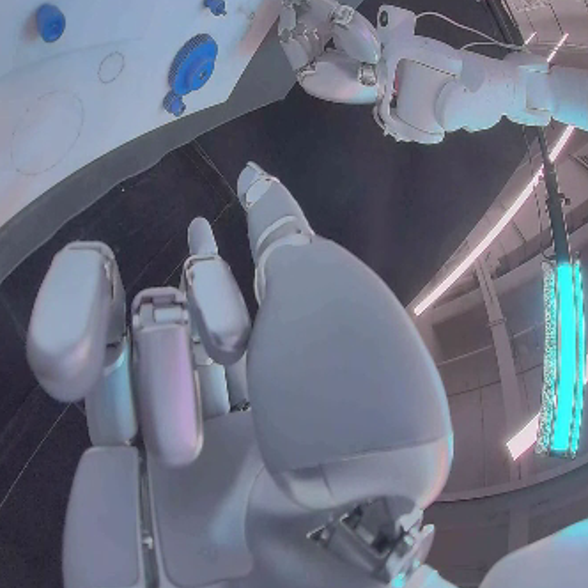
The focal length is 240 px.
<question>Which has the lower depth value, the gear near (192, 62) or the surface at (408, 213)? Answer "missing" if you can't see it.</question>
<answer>the gear near (192, 62)</answer>
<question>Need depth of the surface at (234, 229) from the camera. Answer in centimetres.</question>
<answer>approx. 104.4cm</answer>
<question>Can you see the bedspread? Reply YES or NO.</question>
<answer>NO</answer>
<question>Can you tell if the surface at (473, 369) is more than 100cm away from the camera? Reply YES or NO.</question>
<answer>YES</answer>
